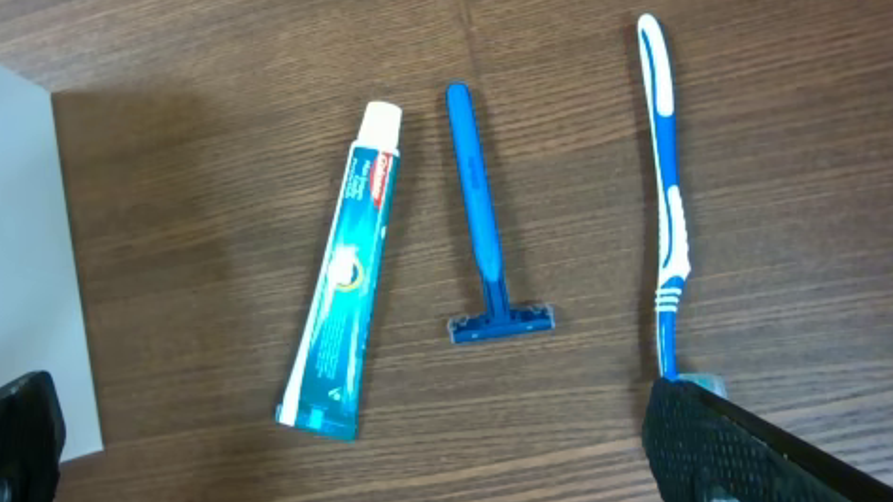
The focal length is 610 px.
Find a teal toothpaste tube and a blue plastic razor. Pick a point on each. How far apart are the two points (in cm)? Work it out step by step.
Teal toothpaste tube: at (318, 408), depth ≈ 25.6 cm
Blue plastic razor: at (506, 321), depth ≈ 24.7 cm
Gap across the image ≈ 8.6 cm
Depth gap = 25.6 − 24.7 = 0.9 cm
Straight-line distance = √(gap across the image² + depth gap²) = √(8.6² + 0.9²) = 8.6 cm
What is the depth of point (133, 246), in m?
0.297
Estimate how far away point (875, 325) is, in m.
0.236
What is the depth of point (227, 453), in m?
0.266
